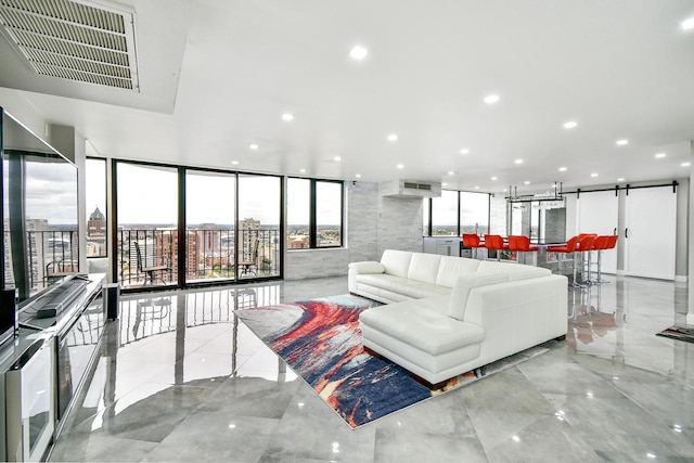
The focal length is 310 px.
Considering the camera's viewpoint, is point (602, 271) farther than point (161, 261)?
Yes

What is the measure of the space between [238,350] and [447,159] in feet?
14.9

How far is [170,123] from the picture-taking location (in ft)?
12.1

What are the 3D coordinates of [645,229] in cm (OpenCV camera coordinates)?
(757, -5, 797)

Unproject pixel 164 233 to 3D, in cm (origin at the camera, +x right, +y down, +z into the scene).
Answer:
(-365, 4, 629)

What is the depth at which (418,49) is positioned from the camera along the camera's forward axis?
83.3 inches

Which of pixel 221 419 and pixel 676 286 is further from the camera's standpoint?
pixel 676 286

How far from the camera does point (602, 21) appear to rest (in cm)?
180

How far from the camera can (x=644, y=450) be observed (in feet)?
5.78

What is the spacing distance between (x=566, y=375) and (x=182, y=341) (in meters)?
3.70

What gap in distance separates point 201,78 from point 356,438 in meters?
2.85

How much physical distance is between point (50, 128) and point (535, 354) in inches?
231

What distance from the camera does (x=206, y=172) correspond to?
669 cm

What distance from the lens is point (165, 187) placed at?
6.28 m

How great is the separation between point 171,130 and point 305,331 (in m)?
3.02

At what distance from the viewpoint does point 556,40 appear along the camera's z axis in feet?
6.52

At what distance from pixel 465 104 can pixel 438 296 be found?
2.10m

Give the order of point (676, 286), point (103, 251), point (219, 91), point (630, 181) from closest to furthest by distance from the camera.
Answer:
point (219, 91) → point (103, 251) → point (676, 286) → point (630, 181)

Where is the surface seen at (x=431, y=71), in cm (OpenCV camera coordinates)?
(64, -123, 241)

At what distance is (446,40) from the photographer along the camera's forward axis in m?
2.01

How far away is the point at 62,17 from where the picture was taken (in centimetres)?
150

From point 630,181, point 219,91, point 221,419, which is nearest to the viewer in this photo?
point 221,419
